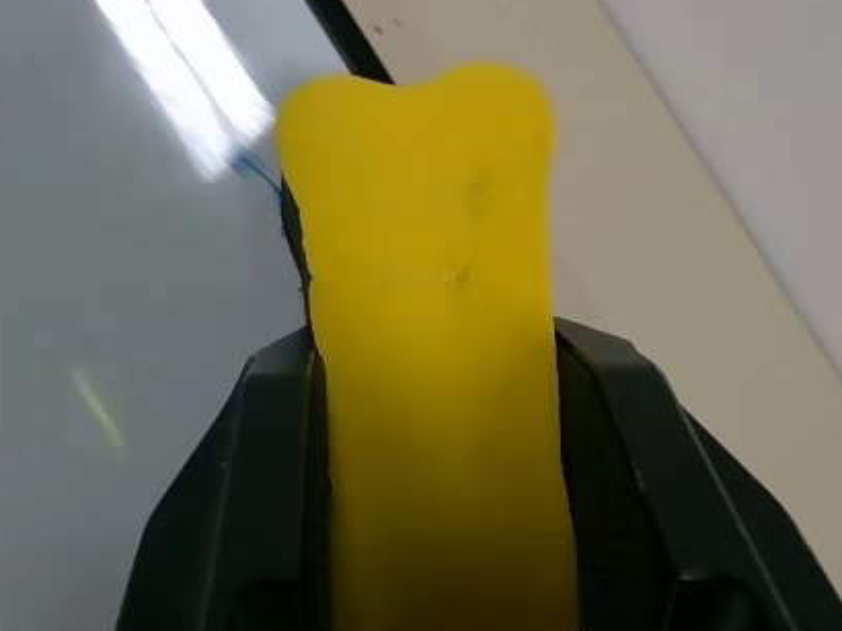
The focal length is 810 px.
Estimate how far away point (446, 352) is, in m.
0.086
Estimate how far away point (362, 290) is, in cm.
8.8
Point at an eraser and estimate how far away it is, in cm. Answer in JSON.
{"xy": [426, 200], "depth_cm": 9.2}
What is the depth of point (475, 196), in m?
0.092
